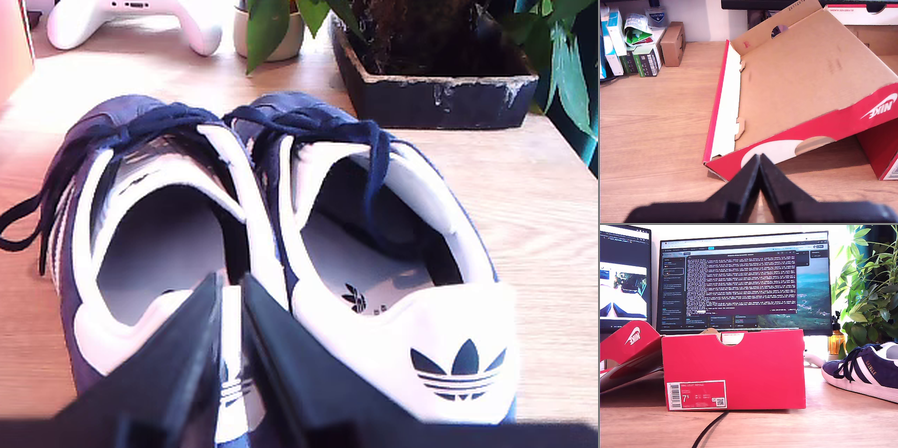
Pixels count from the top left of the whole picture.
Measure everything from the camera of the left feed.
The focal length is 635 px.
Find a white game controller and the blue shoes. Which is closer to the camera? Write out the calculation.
White game controller: pixel (131, 10), depth ≈ 58.4 cm
Blue shoes: pixel (283, 238), depth ≈ 23.5 cm
Depths: 23.5 < 58.4
Closer: blue shoes
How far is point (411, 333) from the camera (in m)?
0.182
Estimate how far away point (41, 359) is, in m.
0.282
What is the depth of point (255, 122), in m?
0.292
